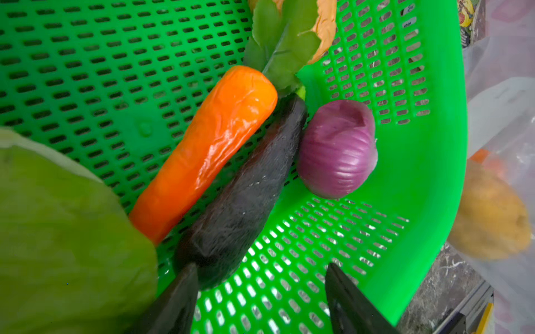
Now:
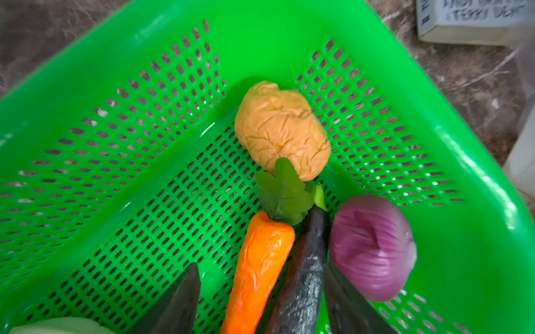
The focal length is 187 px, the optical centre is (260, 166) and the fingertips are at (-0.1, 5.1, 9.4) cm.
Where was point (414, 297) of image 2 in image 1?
[361, 204]
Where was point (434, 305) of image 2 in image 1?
[379, 207]
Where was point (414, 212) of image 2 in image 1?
[379, 132]
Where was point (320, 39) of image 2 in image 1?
out of view
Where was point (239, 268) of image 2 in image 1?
[201, 109]
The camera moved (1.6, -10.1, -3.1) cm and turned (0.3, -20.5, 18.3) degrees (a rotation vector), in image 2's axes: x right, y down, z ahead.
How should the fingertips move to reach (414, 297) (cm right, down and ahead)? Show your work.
Match in image 1: (361, 204)
Lens distortion: small
With the camera's turn undone = (361, 204) rotated by (-0.3, 20.5, -18.3) degrees = (484, 160)
Shift in y = 160 − 297 = -137 px
Pixels from centre = 160 − 166 = -6 px
Depth = (focal length × move down − pixels from centre × move ahead) / shift = (187 × (-10.1) − (-6) × (-3.1)) / (-137) = (-1888.7 − 18.6) / (-137) = -1907.3 / (-137) = 13.9 cm
Right of the camera ≈ 11.5 cm
Down from the camera ≈ 9.1 cm
From the fingertips = (right, down, depth) − fingertips = (11.5, 9.1, 13.9) − (-0.1, 5.1, 9.4) = (11.6, 4.0, 4.5) cm
If I closed now, would that point be between the fingertips? no
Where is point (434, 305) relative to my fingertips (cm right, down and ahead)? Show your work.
Match in image 1: (379, 207)
Lens distortion: small
With the camera's turn undone = (379, 207) rotated by (-0.3, 20.5, -18.3) degrees = (519, 156)
Shift in y = 156 − 305 = -149 px
Pixels from centre = 156 − 166 = -10 px
Depth = (focal length × move down − pixels from centre × move ahead) / shift = (187 × (-10.1) − (-10) × (-3.1)) / (-149) = (-1888.7 − 31) / (-149) = -1919.7 / (-149) = 12.9 cm
Right of the camera ≈ 12.0 cm
Down from the camera ≈ 9.0 cm
From the fingertips = (right, down, depth) − fingertips = (12.0, 9.0, 12.9) − (-0.1, 5.1, 9.4) = (12.1, 3.9, 3.5) cm
If I closed now, would that point be between the fingertips? no
